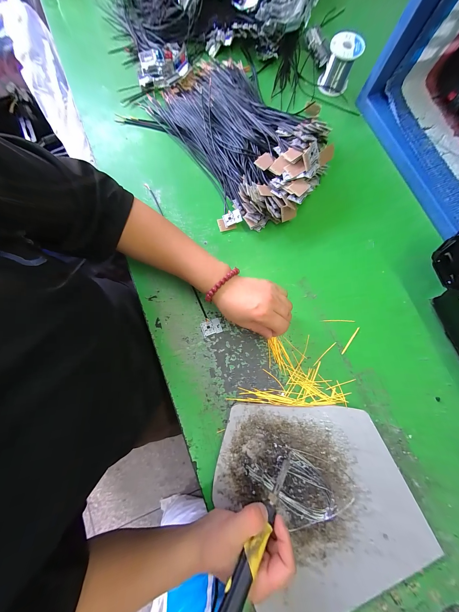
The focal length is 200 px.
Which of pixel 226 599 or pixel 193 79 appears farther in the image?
pixel 193 79

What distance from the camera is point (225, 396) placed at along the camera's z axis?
0.313 metres

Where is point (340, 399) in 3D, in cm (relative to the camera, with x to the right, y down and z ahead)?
(17.4, 14.7, 31.2)

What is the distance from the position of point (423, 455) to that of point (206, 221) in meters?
0.516

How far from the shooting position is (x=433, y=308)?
0.345m

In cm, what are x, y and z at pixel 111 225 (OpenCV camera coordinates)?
(-15.1, -10.3, 25.5)

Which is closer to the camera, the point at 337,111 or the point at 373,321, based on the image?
the point at 373,321

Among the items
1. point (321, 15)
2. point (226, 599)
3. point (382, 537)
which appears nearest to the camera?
point (226, 599)

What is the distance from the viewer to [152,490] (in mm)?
869

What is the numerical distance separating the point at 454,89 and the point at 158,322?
70.4 centimetres

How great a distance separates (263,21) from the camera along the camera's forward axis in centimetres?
38.9

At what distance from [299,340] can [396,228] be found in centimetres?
28.8

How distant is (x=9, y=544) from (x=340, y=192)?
0.594 m

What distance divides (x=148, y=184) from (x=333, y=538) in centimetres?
63.3

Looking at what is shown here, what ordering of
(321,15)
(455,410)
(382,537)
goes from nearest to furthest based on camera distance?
1. (382,537)
2. (455,410)
3. (321,15)

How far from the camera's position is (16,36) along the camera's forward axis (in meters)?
0.492

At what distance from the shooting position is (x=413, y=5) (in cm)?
29.0

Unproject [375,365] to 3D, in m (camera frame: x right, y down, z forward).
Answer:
(0.241, 0.099, 0.327)

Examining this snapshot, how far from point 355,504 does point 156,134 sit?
2.377ft

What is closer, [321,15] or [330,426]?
[330,426]

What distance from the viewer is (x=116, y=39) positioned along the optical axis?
46.6cm

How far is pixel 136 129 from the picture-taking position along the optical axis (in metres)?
0.411

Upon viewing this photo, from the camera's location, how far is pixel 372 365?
32.7 cm
